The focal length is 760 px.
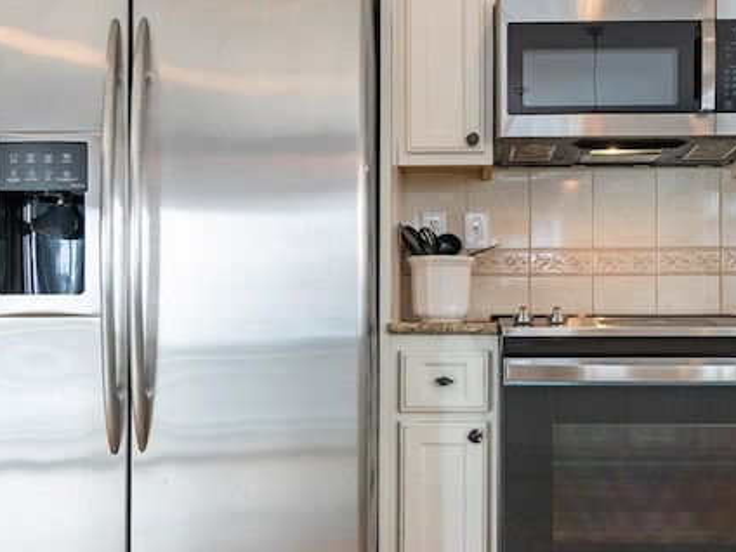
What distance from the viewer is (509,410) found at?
177 cm

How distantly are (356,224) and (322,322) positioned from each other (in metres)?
0.22

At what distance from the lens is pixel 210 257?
1.63m

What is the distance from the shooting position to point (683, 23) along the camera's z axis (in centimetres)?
193

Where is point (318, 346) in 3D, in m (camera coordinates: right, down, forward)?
(-0.10, 0.15, 1.62)

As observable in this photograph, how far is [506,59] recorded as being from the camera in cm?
199

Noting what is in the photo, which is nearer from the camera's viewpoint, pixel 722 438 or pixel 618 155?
pixel 722 438

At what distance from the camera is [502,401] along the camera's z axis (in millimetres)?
1789

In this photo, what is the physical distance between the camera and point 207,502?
1.64m

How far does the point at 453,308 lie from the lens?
2.09 metres

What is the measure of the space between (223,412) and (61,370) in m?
0.35

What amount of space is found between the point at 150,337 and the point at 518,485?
0.89 metres

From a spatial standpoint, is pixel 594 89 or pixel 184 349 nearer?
pixel 184 349

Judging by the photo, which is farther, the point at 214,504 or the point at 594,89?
the point at 594,89

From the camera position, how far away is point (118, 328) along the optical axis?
1.63m

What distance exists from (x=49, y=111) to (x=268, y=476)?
2.94 ft

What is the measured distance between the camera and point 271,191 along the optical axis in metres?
1.62

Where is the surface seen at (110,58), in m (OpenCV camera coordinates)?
(-0.53, -0.45, 1.65)

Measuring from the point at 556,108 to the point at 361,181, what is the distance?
68 centimetres

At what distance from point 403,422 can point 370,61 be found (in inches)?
34.1

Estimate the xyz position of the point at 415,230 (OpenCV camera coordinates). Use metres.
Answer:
(0.15, -0.14, 2.30)
